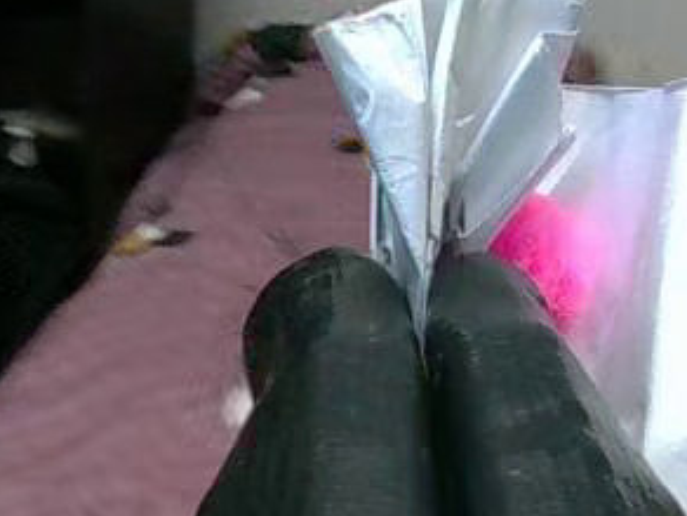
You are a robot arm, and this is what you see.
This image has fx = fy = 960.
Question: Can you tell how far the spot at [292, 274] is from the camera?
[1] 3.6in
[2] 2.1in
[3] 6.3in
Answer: [1]

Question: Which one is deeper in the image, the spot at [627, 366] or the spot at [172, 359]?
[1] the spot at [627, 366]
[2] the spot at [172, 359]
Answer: [2]

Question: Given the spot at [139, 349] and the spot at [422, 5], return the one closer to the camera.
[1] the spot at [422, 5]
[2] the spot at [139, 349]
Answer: [1]

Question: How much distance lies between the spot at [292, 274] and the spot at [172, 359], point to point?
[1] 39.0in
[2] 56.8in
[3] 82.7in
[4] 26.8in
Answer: [4]

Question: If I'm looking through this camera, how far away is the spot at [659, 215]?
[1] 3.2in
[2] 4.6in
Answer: [2]

